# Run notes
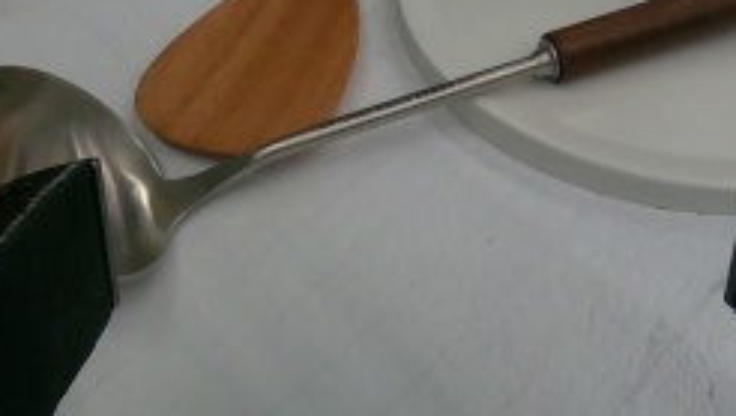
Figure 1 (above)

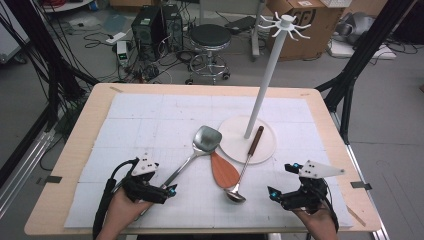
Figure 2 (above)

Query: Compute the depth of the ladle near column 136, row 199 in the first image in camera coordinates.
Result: 20.0 centimeters
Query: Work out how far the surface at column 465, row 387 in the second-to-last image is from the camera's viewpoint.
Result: 17.0 centimeters
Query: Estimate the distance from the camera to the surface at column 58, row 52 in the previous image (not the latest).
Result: 25.7 centimeters
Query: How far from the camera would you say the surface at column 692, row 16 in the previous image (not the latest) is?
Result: 21.0 centimeters
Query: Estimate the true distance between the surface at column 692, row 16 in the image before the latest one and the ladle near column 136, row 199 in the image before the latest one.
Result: 18.8 centimeters
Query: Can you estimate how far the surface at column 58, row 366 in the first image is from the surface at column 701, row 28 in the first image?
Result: 21.4 centimeters
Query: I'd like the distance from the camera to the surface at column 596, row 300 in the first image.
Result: 18.1 centimeters
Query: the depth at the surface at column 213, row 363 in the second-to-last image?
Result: 17.7 centimeters
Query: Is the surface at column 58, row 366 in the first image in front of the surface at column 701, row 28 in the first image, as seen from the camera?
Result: yep
